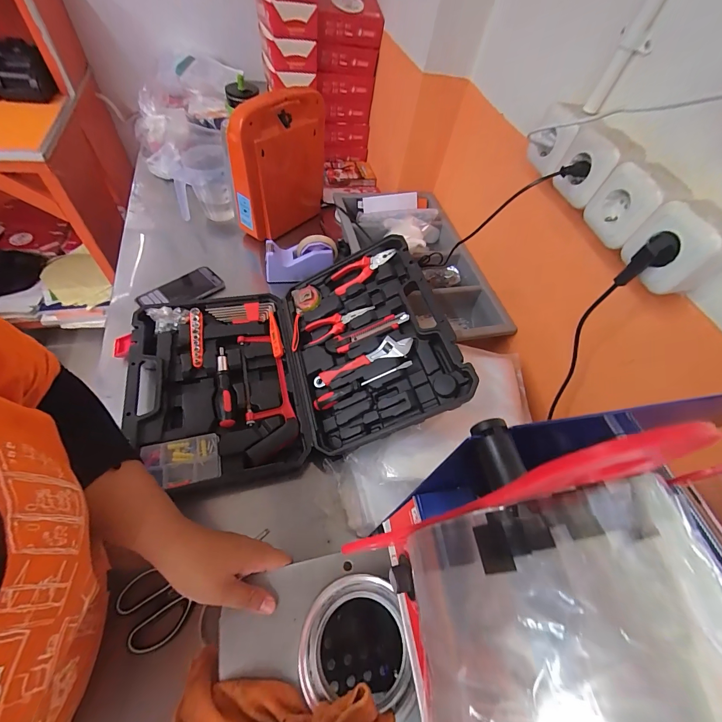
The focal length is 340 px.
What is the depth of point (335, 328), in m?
0.649
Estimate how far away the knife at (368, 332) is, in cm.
62.2
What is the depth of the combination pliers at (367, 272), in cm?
68.0
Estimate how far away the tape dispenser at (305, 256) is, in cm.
77.8
